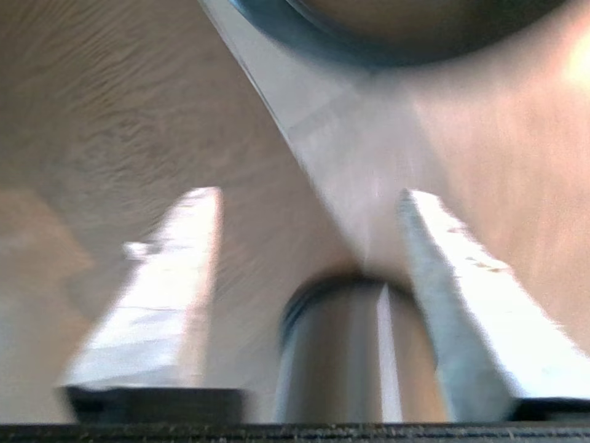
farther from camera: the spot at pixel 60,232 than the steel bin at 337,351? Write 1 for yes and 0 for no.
1
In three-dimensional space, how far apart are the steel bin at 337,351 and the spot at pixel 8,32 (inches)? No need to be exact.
approx. 23 inches
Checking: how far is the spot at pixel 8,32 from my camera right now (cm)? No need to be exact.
approx. 50 centimeters
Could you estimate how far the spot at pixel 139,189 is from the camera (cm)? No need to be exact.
approx. 56 centimeters
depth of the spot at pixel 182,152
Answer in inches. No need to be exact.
approx. 21 inches
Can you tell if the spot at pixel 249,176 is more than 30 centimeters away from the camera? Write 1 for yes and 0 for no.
1
